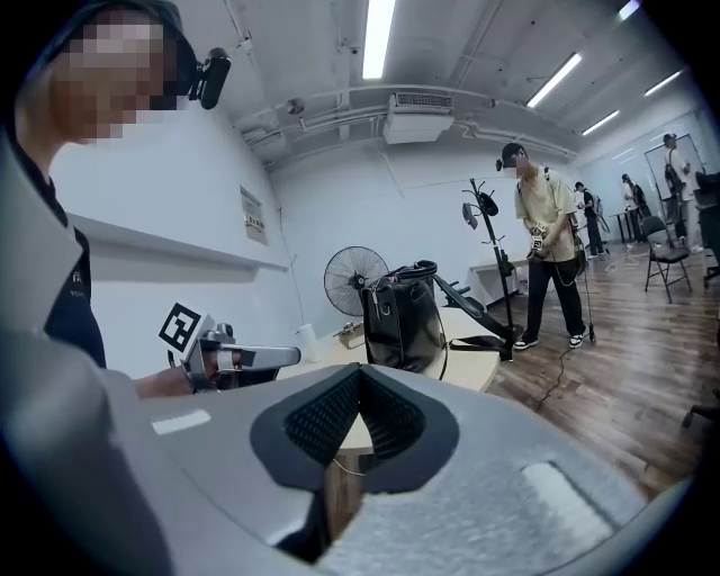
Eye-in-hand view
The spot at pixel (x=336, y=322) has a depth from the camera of 217 cm.
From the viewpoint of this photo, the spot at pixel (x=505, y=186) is 237 cm away.
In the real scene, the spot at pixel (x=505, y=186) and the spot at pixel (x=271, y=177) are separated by 407 cm, point to point.
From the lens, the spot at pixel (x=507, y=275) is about 146 cm away.
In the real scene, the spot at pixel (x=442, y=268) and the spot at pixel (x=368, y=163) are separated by 189 cm, point to point.
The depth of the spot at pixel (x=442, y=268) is 229 cm.
